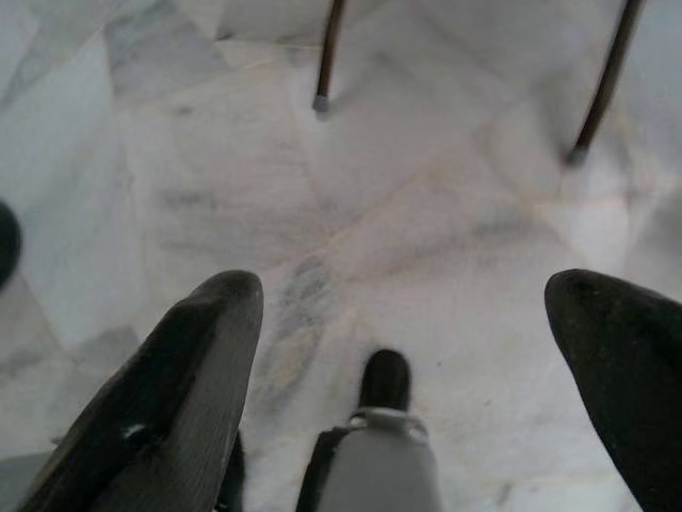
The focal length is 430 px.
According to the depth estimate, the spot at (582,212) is 64.3 centimetres from the camera.
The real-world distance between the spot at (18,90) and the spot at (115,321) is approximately 54.4 centimetres.
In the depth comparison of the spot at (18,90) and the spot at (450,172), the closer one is the spot at (450,172).
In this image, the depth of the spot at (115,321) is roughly 73.6 centimetres.
